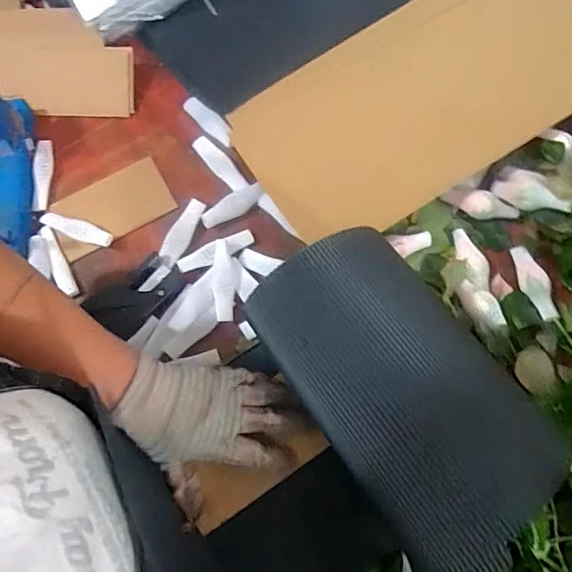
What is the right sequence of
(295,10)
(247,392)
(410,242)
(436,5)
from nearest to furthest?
(247,392), (410,242), (436,5), (295,10)

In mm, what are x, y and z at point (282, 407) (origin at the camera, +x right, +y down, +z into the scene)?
(-4, 106, 441)

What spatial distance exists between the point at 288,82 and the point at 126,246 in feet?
0.90

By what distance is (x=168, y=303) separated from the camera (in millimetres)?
534

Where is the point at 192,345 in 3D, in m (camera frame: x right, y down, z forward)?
(-0.099, 0.062, 0.527)

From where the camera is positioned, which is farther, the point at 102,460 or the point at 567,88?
the point at 567,88

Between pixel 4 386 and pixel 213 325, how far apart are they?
0.26 meters

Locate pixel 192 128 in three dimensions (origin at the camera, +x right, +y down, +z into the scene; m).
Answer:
(-0.119, -0.200, 0.620)

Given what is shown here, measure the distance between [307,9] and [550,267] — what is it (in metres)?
0.48

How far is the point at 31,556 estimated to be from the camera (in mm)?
229

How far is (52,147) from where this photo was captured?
591 millimetres

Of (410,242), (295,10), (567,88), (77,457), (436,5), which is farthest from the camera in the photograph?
(567,88)

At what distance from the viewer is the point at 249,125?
0.61 m

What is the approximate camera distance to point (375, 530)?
43.5cm

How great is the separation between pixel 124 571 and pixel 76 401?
0.354 feet

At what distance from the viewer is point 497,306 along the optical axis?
50.0cm

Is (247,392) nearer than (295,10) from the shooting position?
Yes

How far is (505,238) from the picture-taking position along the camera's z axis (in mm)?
566

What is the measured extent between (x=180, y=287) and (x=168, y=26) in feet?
1.24

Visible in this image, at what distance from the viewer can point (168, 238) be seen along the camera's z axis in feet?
1.85

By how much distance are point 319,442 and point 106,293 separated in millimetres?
272

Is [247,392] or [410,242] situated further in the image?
[410,242]

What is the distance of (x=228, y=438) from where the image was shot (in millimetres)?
420
